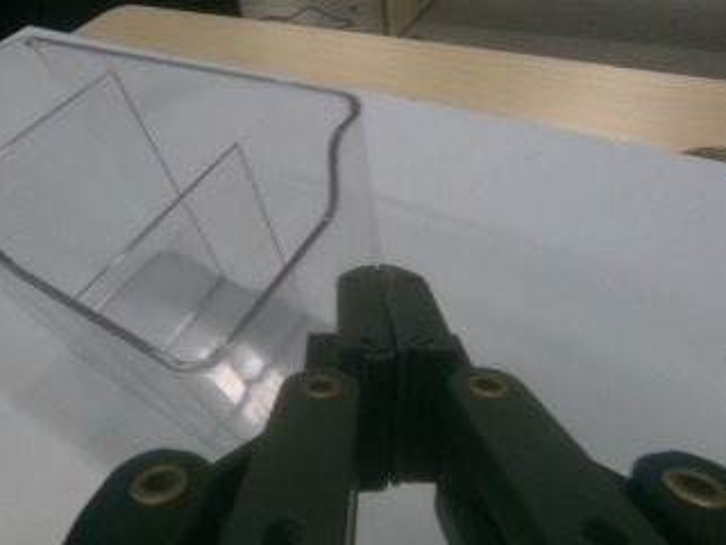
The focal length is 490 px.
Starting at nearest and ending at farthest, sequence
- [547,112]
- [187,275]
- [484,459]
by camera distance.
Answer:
1. [484,459]
2. [187,275]
3. [547,112]

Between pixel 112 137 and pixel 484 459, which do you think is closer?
pixel 484 459

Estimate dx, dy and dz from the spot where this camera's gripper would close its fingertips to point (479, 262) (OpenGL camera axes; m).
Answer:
(0.044, 0.011, -0.087)

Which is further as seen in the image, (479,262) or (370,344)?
(479,262)

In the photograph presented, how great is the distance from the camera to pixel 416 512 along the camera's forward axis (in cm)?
14.4

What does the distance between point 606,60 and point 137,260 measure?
1.63 metres

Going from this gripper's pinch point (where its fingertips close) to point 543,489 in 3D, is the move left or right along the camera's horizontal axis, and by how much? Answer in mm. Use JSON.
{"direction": "right", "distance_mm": 17}

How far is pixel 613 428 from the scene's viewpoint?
153mm

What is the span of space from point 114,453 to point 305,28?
0.35 meters

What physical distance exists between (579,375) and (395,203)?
0.11 m

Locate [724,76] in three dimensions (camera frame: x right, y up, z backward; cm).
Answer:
(97.1, 52.9, -138.2)

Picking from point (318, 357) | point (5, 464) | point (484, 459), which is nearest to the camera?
point (484, 459)

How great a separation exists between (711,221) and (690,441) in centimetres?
9.4

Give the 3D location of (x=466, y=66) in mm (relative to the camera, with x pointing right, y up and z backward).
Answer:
(68, 136, -331)

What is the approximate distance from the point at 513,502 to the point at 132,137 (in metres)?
0.14

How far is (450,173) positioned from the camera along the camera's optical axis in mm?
235

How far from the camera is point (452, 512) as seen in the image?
0.07m

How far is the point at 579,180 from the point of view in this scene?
0.22 m

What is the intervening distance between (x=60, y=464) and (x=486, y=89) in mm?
295

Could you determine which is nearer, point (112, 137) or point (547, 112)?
point (112, 137)

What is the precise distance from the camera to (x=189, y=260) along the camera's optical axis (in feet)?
0.72

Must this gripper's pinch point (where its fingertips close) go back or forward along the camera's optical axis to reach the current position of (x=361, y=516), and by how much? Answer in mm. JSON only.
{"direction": "forward", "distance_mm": 33}

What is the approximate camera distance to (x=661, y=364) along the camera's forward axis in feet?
0.54

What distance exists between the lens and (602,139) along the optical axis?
23.7 cm

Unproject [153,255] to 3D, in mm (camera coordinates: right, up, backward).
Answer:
(-99, 8, -226)

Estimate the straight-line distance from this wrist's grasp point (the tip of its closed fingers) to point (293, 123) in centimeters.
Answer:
4.7

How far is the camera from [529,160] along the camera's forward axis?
23.4cm
